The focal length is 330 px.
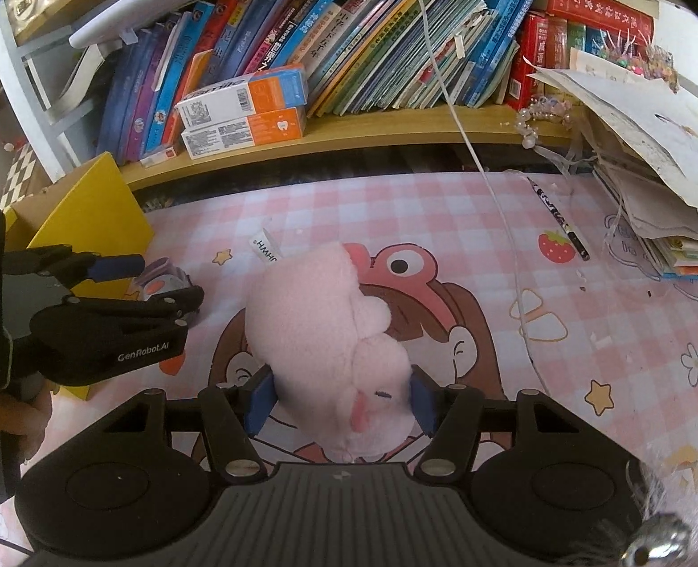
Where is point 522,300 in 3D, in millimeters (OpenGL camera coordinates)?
(130, -12, -224)

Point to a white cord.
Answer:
(478, 165)

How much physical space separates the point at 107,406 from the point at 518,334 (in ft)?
1.044

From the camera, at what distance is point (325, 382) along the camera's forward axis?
0.393 feet

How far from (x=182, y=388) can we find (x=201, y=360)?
0.087ft

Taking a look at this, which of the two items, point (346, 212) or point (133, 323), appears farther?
point (346, 212)

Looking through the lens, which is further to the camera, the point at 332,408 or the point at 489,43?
the point at 489,43

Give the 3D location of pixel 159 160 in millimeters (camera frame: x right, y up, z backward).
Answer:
(-256, 170, -376)

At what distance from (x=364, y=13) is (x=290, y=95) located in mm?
134

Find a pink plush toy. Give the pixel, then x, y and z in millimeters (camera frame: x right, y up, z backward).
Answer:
(324, 316), at (-10, -14, -135)

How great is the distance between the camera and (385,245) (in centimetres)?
27.7

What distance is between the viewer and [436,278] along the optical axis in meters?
0.248

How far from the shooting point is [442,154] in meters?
0.471

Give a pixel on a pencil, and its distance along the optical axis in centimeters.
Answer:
(558,214), 27.2 centimeters

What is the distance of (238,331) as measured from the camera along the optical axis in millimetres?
238

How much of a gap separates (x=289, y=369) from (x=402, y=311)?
0.404 feet

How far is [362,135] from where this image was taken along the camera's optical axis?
33.8 cm

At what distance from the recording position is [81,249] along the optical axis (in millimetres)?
222

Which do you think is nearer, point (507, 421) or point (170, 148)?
point (507, 421)

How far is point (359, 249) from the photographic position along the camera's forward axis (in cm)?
27.7
